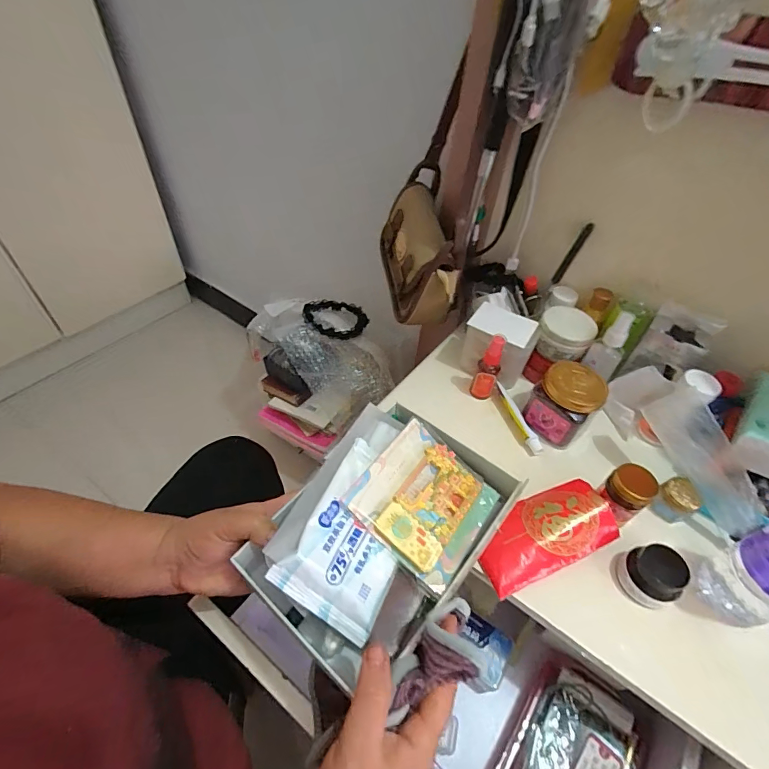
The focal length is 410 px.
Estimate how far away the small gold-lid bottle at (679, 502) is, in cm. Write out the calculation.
Opposite edges: (653, 512), (694, 487)
Actual size: about 5.4 cm
Size in pixels = sqrt((694 - 653)^2 + (512 - 487)^2) = 48 px
Distance from the camera = focal length * actual size / size in pixels = 410 * 5.4 / 48 = 46.1 cm
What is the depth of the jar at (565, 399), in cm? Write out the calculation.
Opposite edges: (591, 369), (538, 436)
Actual size: about 10.8 cm
Size in pixels = sqrt((591 - 538)^2 + (436 - 369)^2) = 85 px
Distance from the camera = focal length * actual size / size in pixels = 410 * 10.8 / 85 = 52.1 cm
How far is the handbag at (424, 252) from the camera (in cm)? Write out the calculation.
Opposite edges: (414, 168), (443, 320)
Actual size: about 24.0 cm
Size in pixels = sqrt((443 - 414)^2 + (320 - 168)^2) = 155 px
Distance from the camera = focal length * actual size / size in pixels = 410 * 24.0 / 155 = 63.5 cm
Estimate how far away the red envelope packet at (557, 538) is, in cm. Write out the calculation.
Opposite edges: (479, 567), (607, 502)
Actual size: about 15.0 cm
Size in pixels = sqrt((607 - 479)^2 + (567 - 502)^2) = 144 px
Distance from the camera = focal length * actual size / size in pixels = 410 * 15.0 / 144 = 42.7 cm
